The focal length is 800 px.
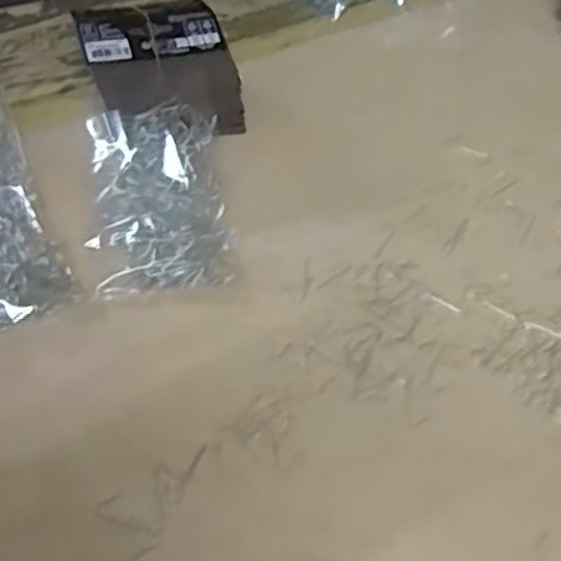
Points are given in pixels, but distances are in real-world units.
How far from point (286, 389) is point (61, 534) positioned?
0.461 ft

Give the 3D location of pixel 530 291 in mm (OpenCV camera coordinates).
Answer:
(157, 5, 527)

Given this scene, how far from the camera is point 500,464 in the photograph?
0.450m

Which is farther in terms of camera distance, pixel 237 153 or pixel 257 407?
pixel 237 153

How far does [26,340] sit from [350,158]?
268 mm

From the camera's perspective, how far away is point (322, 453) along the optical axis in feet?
1.429

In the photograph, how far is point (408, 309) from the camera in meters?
0.504

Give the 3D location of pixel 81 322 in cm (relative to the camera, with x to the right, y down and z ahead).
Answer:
(-11.5, 2.4, 45.8)

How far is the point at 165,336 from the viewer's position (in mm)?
457

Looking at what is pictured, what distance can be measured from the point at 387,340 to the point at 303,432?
3.25 inches

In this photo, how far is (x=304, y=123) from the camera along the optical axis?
1.973 feet

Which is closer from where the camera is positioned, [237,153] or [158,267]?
[158,267]

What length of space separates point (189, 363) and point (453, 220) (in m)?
0.218

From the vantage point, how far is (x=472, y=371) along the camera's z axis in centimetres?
48.4

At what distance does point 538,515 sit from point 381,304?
0.141m

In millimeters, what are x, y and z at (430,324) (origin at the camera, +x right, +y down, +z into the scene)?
(89, 26, 500)

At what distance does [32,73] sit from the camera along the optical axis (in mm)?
592

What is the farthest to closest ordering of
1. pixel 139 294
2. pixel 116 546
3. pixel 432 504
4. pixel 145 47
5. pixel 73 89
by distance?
1. pixel 73 89
2. pixel 145 47
3. pixel 139 294
4. pixel 432 504
5. pixel 116 546

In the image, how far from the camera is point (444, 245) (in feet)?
1.770

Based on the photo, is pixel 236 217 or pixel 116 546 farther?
pixel 236 217

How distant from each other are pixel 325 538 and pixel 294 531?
0.050 ft

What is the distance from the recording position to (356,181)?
568 mm

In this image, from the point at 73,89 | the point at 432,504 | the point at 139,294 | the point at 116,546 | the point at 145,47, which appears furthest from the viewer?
the point at 73,89
